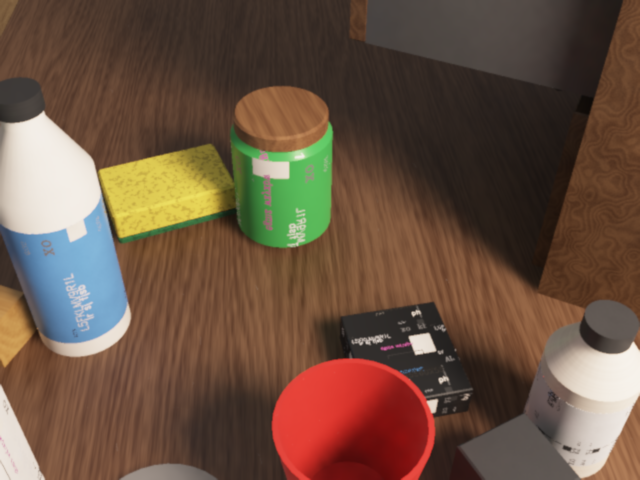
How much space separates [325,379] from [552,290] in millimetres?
242

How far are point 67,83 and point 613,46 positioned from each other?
600 mm

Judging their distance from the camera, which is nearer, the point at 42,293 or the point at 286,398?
the point at 286,398

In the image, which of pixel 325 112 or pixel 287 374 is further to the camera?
pixel 325 112

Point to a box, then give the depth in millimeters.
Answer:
(411, 352), 529 millimeters

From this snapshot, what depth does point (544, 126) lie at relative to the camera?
2.571 ft

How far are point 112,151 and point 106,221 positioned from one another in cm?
24.8

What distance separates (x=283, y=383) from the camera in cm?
54.1

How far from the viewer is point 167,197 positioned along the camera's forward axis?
2.111 feet

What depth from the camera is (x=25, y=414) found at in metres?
0.521

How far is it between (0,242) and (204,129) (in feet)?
0.763

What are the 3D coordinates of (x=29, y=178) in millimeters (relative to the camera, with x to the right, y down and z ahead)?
(-176, -37, 456)

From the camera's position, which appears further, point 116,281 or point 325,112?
point 325,112

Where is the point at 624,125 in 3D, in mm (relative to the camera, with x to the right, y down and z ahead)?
(197, -74, 487)

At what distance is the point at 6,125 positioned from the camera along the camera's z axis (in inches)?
17.55

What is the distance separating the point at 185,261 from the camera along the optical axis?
633 mm

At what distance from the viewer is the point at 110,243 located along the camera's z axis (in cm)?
52.7

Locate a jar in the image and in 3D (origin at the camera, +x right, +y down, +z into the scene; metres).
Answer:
(282,165), at (-0.029, -0.057, 0.579)

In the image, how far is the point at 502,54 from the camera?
51.5 cm
